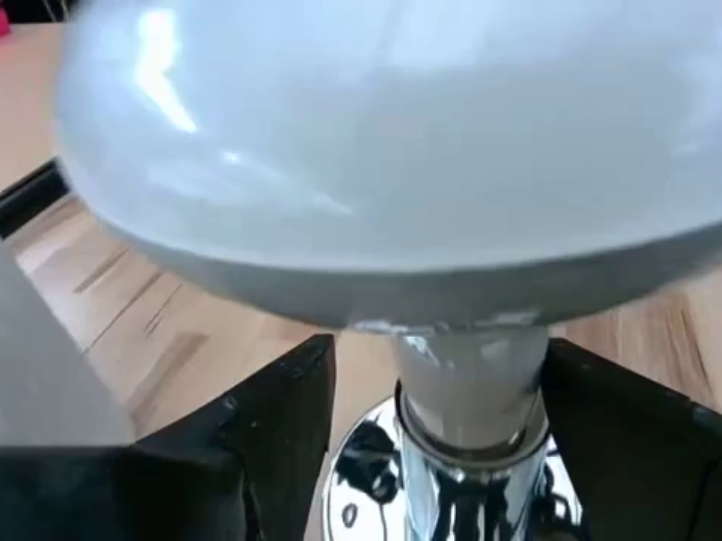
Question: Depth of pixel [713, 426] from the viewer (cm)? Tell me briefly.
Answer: Along the camera's viewing axis, pixel [713, 426] is 6 centimetres out.

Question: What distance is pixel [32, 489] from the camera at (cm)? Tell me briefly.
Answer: Pixel [32, 489] is at a depth of 4 centimetres.

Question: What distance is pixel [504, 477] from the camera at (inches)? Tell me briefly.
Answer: Looking through the camera, pixel [504, 477] is about 4 inches away.

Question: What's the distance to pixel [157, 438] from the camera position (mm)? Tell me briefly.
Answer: The camera is separated from pixel [157, 438] by 64 millimetres.

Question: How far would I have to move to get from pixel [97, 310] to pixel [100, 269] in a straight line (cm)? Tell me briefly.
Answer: Measured point to point, pixel [97, 310] and pixel [100, 269] are 4 centimetres apart.

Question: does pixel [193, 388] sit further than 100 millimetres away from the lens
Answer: yes

